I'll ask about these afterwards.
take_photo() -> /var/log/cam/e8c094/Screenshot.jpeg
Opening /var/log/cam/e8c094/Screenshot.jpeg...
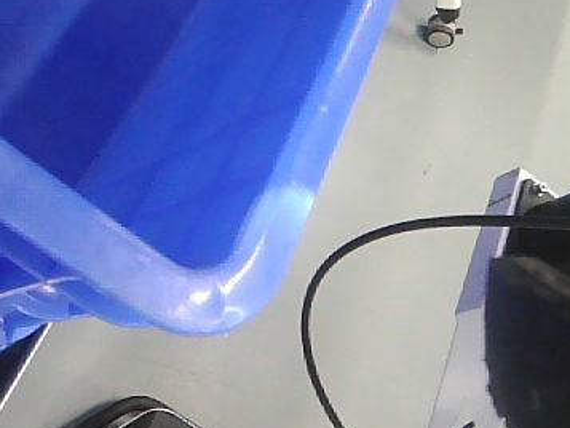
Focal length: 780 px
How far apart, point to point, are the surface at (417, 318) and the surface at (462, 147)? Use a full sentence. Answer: The direct distance between the surface at (417, 318) and the surface at (462, 147) works out to 0.40 meters.
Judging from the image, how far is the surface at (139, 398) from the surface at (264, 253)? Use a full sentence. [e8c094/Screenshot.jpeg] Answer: The surface at (139, 398) and the surface at (264, 253) are 0.96 meters apart.
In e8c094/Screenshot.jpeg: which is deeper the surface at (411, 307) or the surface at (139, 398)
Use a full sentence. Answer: Of the surface at (411, 307) and the surface at (139, 398), the more remote from the camera is the surface at (411, 307).
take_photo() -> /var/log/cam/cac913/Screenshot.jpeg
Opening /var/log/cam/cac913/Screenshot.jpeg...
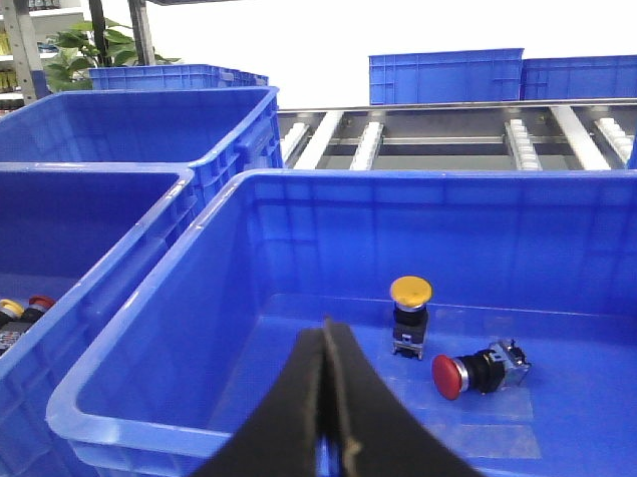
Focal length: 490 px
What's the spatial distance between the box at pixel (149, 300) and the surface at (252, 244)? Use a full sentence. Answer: The distance separating the box at pixel (149, 300) and the surface at (252, 244) is roughly 0.20 meters.
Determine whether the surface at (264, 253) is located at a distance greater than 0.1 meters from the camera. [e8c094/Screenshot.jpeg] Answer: yes
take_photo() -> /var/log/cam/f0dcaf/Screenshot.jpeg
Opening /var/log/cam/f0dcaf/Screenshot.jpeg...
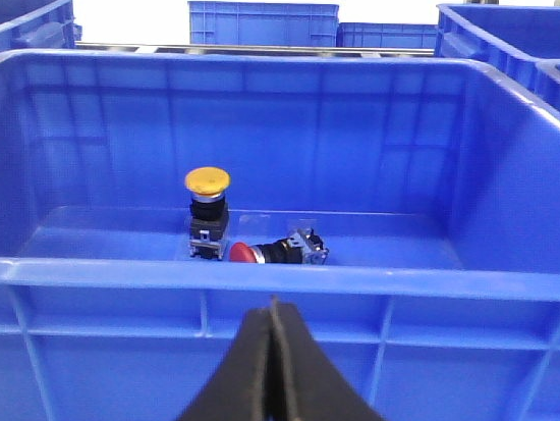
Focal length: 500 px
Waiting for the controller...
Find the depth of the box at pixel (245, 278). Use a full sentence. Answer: By my estimate, the box at pixel (245, 278) is 0.18 meters from the camera.
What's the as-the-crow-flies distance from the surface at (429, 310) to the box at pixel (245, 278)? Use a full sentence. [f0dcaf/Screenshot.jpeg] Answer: Measured point to point, the surface at (429, 310) and the box at pixel (245, 278) are 0.07 meters apart.
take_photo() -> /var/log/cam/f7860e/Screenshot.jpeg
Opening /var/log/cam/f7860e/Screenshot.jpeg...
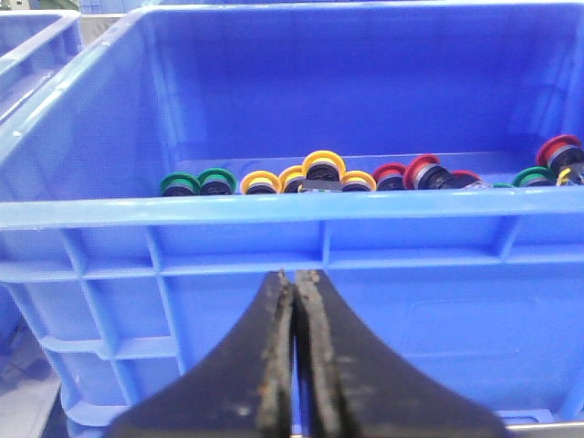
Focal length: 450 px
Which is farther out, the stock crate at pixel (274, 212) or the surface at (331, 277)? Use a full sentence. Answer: Measured from the camera, the farther of the stock crate at pixel (274, 212) and the surface at (331, 277) is the surface at (331, 277).
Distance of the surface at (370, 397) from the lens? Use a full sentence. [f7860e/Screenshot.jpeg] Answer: The surface at (370, 397) appears at a camera distance of 0.06 meters.
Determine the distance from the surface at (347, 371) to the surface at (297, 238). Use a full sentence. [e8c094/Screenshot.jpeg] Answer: The vector from the surface at (347, 371) to the surface at (297, 238) has a length of 1.18 meters.
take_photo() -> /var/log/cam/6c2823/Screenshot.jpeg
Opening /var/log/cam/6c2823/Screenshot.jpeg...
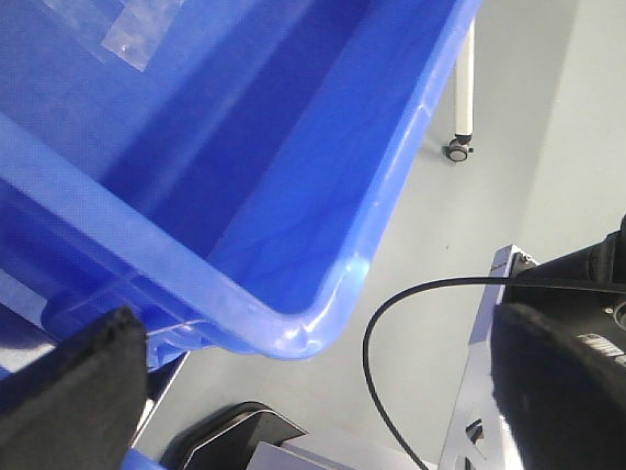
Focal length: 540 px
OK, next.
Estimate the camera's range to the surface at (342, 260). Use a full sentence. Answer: The z-distance from the camera to the surface at (342, 260) is 0.20 meters.
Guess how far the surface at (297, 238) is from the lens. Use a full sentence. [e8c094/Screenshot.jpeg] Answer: Measured from the camera, the surface at (297, 238) is 0.21 meters away.
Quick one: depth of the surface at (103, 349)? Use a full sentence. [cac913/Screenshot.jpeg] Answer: Measured from the camera, the surface at (103, 349) is 0.30 meters away.
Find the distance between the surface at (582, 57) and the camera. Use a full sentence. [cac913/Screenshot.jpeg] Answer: The photo places the surface at (582, 57) at a depth of 1.63 meters.
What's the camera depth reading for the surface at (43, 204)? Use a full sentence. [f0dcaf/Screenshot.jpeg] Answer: The surface at (43, 204) has a depth from the camera of 0.49 meters.
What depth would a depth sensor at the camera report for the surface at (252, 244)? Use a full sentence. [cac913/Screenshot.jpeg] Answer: From the lens, the surface at (252, 244) is about 0.53 meters away.
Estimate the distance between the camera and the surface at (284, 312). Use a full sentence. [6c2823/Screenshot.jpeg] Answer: From where the picture was taken, the surface at (284, 312) is about 0.20 meters away.
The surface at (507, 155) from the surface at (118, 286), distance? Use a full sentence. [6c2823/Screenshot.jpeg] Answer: The actual distance between the surface at (507, 155) and the surface at (118, 286) is close to 1.80 meters.
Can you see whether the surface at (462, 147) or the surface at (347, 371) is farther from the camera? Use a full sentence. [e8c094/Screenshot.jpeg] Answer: Between the surface at (462, 147) and the surface at (347, 371), the more distant from the lens is the surface at (462, 147).
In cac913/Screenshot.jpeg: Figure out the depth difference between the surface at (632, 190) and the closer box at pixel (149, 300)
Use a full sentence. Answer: The difference in camera distance, the surface at (632, 190) minus the box at pixel (149, 300), is 0.10 meters.
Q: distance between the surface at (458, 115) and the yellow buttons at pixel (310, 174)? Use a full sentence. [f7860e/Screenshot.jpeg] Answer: Going straight from the surface at (458, 115) to the yellow buttons at pixel (310, 174) covers 0.19 meters.
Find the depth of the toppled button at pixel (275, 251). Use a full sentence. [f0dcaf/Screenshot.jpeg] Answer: The toppled button at pixel (275, 251) sits 0.41 meters from the camera.
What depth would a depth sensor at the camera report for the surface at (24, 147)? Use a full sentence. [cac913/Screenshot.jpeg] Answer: The surface at (24, 147) has a depth from the camera of 0.81 meters.
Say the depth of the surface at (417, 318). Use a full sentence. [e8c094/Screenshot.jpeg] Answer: The distance from the camera to the surface at (417, 318) is 1.46 meters.
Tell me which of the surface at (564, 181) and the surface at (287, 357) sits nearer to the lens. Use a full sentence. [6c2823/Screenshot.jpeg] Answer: Of the surface at (564, 181) and the surface at (287, 357), the one in front from the camera's view is the surface at (287, 357).
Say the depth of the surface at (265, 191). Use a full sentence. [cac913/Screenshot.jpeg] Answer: The surface at (265, 191) appears at a camera distance of 0.52 meters.
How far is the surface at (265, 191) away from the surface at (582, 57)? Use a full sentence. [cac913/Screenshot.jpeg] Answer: The estimated distance from the surface at (582, 57) to the surface at (265, 191) is 1.54 meters.
